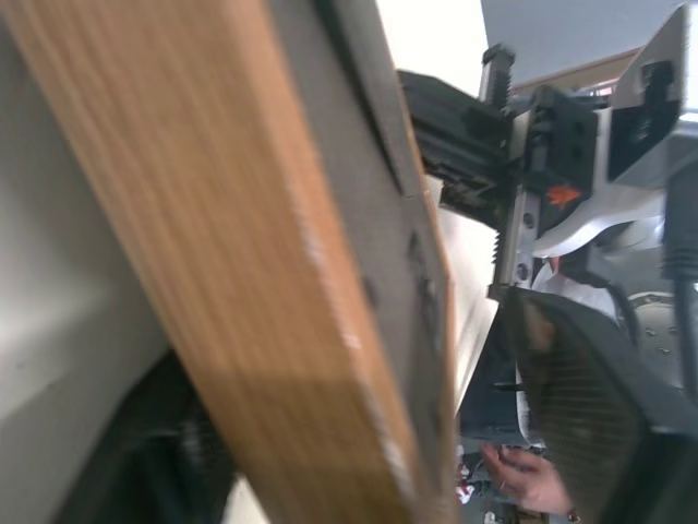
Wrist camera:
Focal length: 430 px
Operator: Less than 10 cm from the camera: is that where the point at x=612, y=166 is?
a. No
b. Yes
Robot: a.
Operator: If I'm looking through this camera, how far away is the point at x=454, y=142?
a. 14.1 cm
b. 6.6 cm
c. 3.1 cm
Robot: a.
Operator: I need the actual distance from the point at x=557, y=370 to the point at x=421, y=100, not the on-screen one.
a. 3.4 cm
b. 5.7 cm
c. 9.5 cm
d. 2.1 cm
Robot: c.
